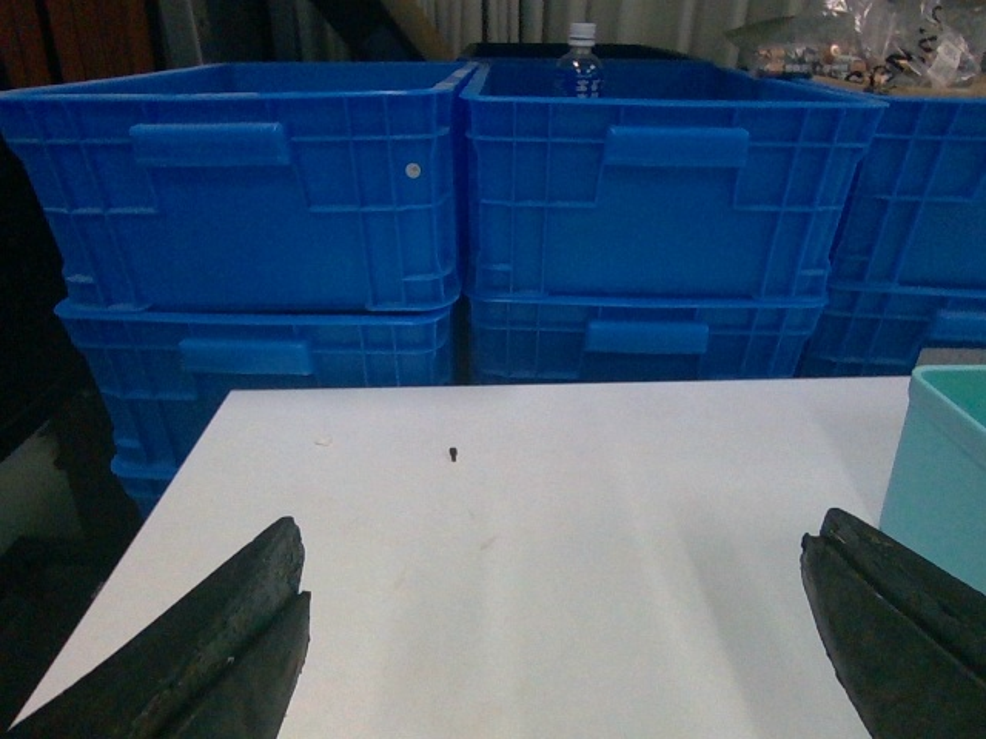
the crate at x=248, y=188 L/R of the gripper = left
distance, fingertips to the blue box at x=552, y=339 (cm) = 44.7
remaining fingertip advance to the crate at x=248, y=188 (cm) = 37.2
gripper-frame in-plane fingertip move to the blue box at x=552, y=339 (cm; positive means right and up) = 3.1, -17.0
